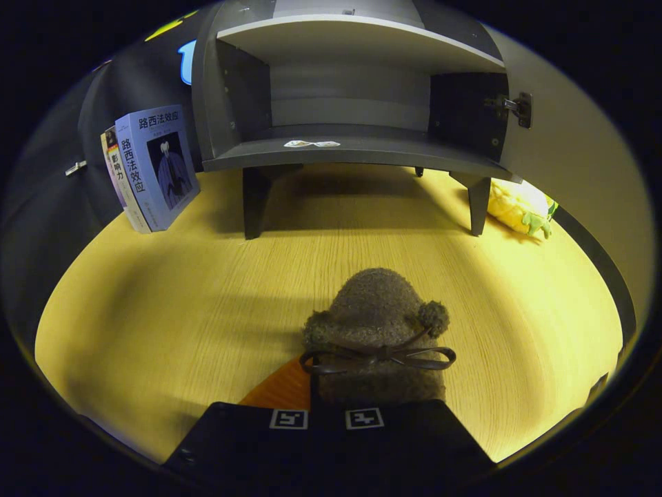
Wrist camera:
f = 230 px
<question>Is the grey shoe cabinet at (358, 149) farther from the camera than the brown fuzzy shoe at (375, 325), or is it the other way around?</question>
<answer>The grey shoe cabinet is the farther one.</answer>
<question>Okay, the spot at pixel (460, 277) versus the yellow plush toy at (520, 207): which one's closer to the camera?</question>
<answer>That's the spot at pixel (460, 277).</answer>
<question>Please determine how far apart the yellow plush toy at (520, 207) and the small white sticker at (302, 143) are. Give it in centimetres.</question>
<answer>Best guess: 35.6 centimetres.</answer>
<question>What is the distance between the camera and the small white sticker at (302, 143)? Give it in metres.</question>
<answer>About 0.220 metres from the camera.</answer>
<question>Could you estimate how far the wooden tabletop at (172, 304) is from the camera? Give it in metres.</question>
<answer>About 0.201 metres from the camera.</answer>
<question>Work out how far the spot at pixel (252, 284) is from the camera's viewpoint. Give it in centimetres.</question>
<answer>Maybe 22.7 centimetres.</answer>
